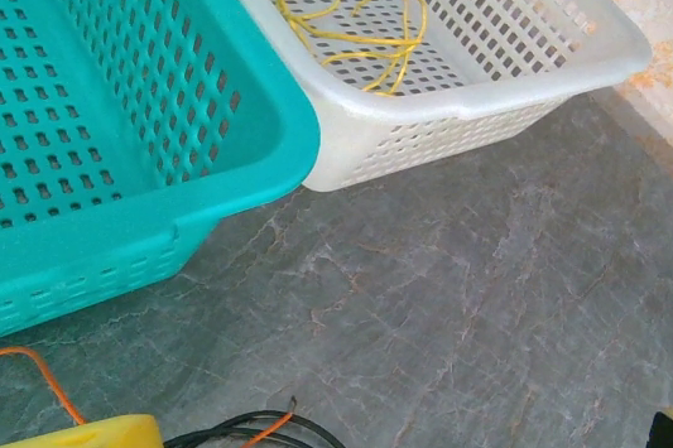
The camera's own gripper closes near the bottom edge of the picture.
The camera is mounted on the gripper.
Where is the white basket at (525,35) left-right relative to the gripper fingers, and how far?
9.1 cm right
What's the distance between the gripper's fingertips and the teal basket at (153,117)?
20.3 cm
How far above or below the gripper's pointing line does the white basket at (525,35) sit in the in-hand camera?
5.8 cm up
Does the TCP fall short of the white basket at (525,35) after 20 cm along its heading? Return a boolean.
True
